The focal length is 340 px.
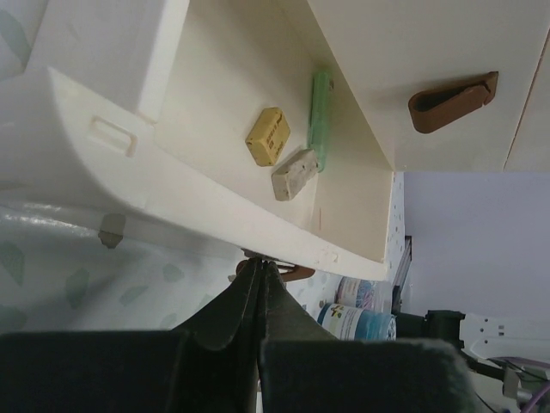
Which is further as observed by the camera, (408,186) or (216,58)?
(408,186)

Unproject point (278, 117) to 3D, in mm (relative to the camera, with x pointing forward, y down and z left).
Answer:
(218, -60, 1)

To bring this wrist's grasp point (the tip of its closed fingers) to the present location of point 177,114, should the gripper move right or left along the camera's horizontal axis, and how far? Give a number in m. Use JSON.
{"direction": "left", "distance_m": 0.041}

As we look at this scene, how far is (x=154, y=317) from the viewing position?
0.163 m

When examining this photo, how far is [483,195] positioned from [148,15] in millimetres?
850

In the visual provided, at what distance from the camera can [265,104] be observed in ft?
0.733

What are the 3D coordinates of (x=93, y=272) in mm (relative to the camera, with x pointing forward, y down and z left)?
(134, 25, 76)

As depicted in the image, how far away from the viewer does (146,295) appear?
0.518ft

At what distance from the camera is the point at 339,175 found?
0.963 ft

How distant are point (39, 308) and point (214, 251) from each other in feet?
0.306

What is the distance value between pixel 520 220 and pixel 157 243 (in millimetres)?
842

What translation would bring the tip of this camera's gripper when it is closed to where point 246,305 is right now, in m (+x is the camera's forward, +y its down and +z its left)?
(-0.057, 0.002, 0.001)

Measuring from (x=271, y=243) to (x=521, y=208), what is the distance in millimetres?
835

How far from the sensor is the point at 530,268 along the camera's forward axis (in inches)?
30.74

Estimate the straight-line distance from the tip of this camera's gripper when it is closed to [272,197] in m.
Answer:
0.100

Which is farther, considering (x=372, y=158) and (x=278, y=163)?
(x=372, y=158)

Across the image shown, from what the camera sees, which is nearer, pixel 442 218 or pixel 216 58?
pixel 216 58

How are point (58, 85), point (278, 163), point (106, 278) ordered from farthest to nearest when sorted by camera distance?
point (278, 163) → point (106, 278) → point (58, 85)

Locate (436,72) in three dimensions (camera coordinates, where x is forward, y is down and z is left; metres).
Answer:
(0.140, -0.058, -0.066)

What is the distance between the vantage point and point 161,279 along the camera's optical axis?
16.5 cm

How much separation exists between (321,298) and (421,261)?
63.9 centimetres

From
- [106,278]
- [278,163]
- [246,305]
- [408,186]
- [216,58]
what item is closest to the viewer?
[246,305]

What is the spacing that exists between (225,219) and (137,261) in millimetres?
91

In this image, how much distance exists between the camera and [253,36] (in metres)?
0.204

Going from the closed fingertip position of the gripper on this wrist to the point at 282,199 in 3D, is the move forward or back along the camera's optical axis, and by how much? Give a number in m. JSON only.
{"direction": "forward", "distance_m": 0.098}

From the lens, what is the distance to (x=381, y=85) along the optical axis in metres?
0.155

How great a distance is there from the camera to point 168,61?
0.229ft
